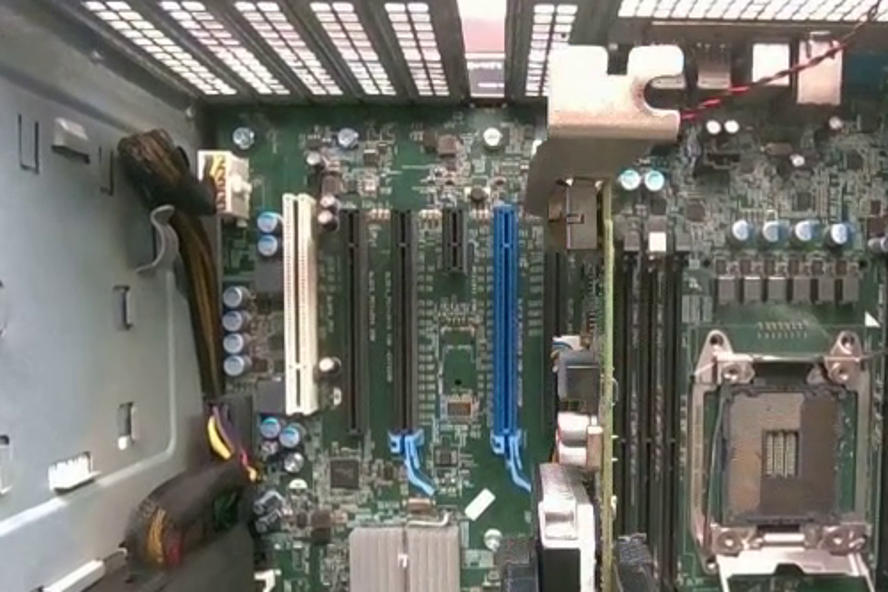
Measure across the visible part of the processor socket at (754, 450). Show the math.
True size: about 7.8 cm
Opposite edges: (688, 450), (868, 452)
Apparent size = sqrt((868 - 688)^2 + (452 - 450)^2) = 180 px
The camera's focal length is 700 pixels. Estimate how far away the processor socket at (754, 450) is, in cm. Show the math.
Distance = focal length * true size / apparent size = 700 * 7.8 / 180 = 30.3 cm
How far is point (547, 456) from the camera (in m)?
0.291
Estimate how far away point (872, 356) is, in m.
0.282
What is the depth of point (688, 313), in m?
0.290
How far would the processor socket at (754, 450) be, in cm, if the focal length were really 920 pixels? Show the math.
Distance = focal length * true size / apparent size = 920 * 7.8 / 180 = 39.9 cm
